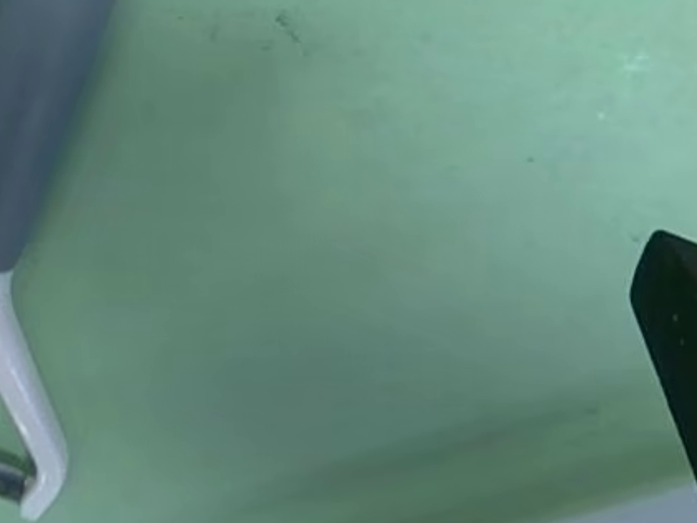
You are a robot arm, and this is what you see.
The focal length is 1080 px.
(1) Who's farther from the camera here, pixel column 179, row 371 or the peeler seen at column 28, row 76?
Solution: Pixel column 179, row 371, by depth.
(2) Depth to pixel column 270, row 384, please. Measure in cm.
Solution: Maybe 23.7 cm.
(3) Estimate the camera's range to pixel column 389, row 116. Measure in cm.
Solution: Depth: 22.1 cm.
(4) In this image, is pixel column 229, row 505 over 60 cm away from the camera? Return a boolean.
Solution: false
(5) Say how far pixel column 179, row 371 is from the peeler seen at column 28, row 76. Measure in cm.
Solution: It's about 7.3 cm.
(6) In this photo, does pixel column 134, row 38 lie less than 12 cm from the point the shot was taken from? Return a boolean.
Solution: false
